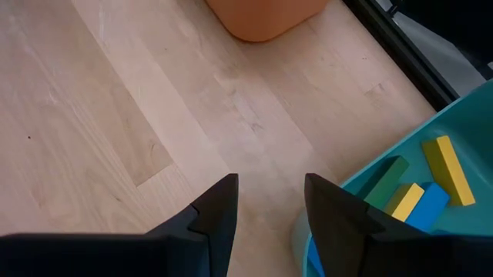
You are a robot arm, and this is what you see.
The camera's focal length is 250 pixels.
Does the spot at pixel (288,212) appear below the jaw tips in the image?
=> Yes.
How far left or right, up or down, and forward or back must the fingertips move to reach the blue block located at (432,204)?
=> Right: 7.3in; down: 4.0in; forward: 5.0in.
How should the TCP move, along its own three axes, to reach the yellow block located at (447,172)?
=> Right: 8.1in; down: 2.8in; forward: 5.6in.
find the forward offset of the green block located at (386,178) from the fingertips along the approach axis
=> Approx. 5.2in.
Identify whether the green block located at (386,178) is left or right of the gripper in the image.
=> Right.
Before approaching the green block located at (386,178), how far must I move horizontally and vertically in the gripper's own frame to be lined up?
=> Right: 5.2in; down: 2.9in.
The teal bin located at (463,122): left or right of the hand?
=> Right.
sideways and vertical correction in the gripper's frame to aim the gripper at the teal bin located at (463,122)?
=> Right: 9.0in; down: 0.9in.
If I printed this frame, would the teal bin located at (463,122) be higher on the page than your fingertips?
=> Yes.
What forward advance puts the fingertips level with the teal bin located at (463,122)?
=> Approx. 6.6in.
